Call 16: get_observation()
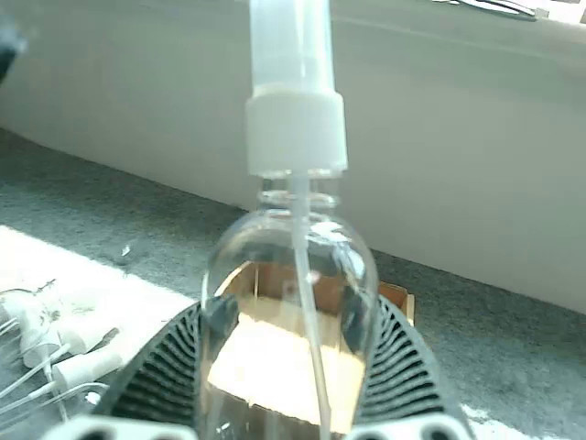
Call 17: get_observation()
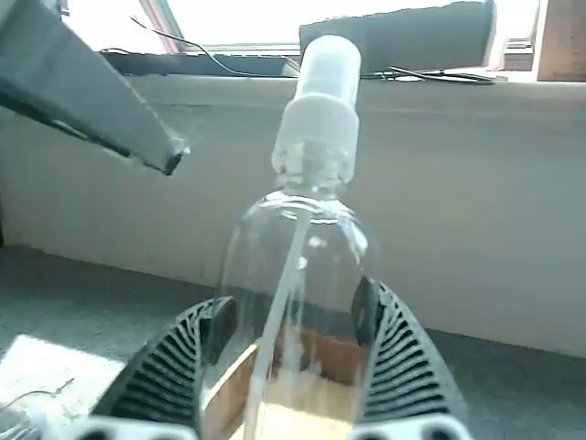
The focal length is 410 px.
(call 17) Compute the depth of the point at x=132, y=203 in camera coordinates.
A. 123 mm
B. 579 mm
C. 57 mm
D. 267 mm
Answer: B. 579 mm
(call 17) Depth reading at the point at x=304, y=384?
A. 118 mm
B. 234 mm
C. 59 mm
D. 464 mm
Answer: A. 118 mm
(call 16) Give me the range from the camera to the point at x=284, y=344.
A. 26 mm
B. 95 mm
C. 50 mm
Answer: B. 95 mm
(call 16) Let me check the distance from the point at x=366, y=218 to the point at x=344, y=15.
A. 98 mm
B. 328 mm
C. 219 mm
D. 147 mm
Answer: C. 219 mm
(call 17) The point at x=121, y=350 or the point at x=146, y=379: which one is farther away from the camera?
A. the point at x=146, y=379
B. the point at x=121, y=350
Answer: B. the point at x=121, y=350
